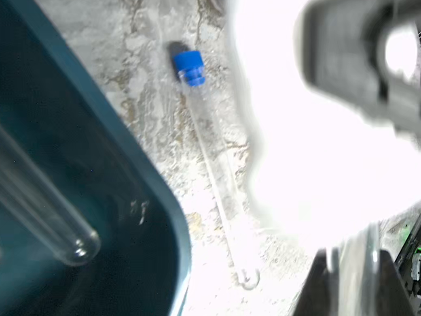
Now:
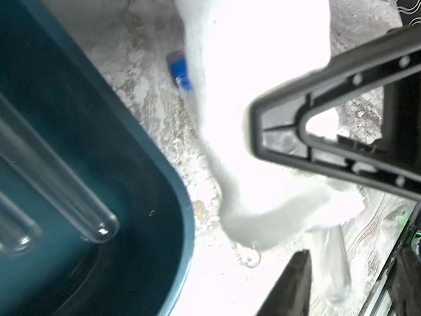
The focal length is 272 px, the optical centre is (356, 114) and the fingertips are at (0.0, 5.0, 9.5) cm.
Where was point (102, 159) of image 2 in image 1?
[82, 168]
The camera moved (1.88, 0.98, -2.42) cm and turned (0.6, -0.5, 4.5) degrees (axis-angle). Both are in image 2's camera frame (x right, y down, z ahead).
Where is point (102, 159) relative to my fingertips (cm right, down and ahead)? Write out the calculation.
In image 1: (82, 168)
Lens distortion: small
Corrected for the turn = (82, 168) rotated by (-0.6, 0.5, -4.5) degrees = (91, 192)
Disparity in y = 192 − 159 = 33 px
Pixels from centre = 192 − 114 = 78 px
Depth = (focal length × move down − pixels from centre × move ahead) ÷ disparity = (272 × 0.98 − 78 × (-2.42)) ÷ 33 = (266.56 − (-188.76)) ÷ 33 = 455.32 ÷ 33 = 13.8 cm
Right of the camera = (x − centre x) × depth ÷ focal length = (102 − 356) × 13.8 ÷ 272 = -12.9 cm
Down from the camera = (y − centre y) × depth ÷ focal length = (159 − 114) × 13.8 ÷ 272 = 2.3 cm
From the fingertips = (right, down, depth) − fingertips = (-12.9, 2.3, 13.8) − (0.0, 5.0, 9.5) = (-12.9, -2.7, 4.3) cm
Would the fingertips close on that exact spot? no
